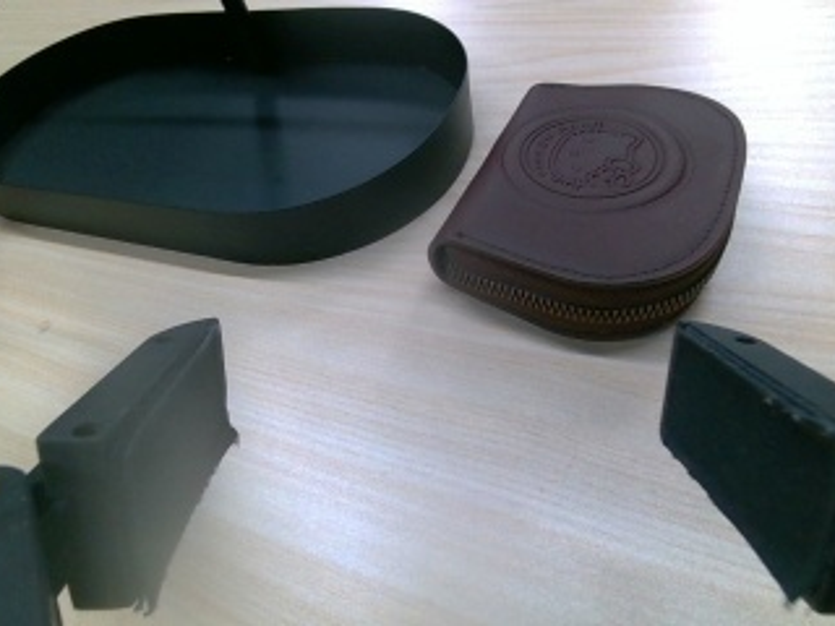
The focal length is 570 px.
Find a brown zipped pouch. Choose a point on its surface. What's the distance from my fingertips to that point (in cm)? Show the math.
Where the fingertips would meet: at (438, 345), depth ≈ 11.2 cm
Brown zipped pouch: at (604, 199), depth ≈ 18.2 cm
Ahead = object depth − fingertip depth = 18.2 − 11.2 = 7.0 cm
Right of the fingertips ≈ 5.9 cm
Down from the fingertips ≈ -4.3 cm
Total distance = √(ahead² + right² + down²) = √(7.0² + 5.9² + (-4.3)²) = 10.1 cm
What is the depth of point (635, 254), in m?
0.165
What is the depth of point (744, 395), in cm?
7.5
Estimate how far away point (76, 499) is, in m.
0.064
